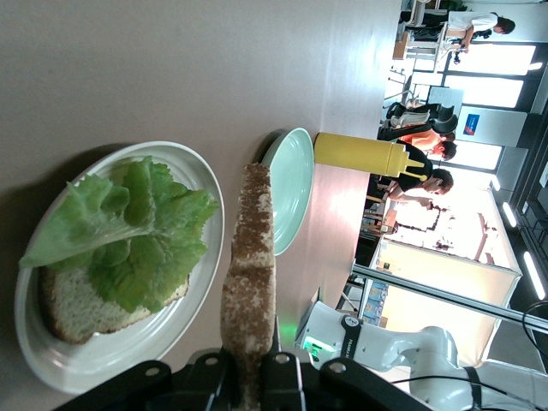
How far is the spot at pixel (x=428, y=368) away from the spot at pixel (x=158, y=385)?
A. 85.2cm B. 51.3cm C. 141.5cm D. 30.9cm
A
By what amount is the spot at pixel (x=378, y=95) deeper than the spot at pixel (x=262, y=138)?
A. 162.7cm B. 78.3cm C. 112.9cm
B
Which is nearest the camera out of the spot at pixel (x=293, y=64) and the spot at pixel (x=267, y=392)?
A. the spot at pixel (x=293, y=64) B. the spot at pixel (x=267, y=392)
B
Which is closer to where the photo was taken from, the spot at pixel (x=428, y=368) or the spot at pixel (x=212, y=142)?
A. the spot at pixel (x=428, y=368) B. the spot at pixel (x=212, y=142)
B
How far does the camera sit from the spot at pixel (x=158, y=385)?
A. 25.2cm B. 10.5cm C. 16.3cm D. 6.8cm
B
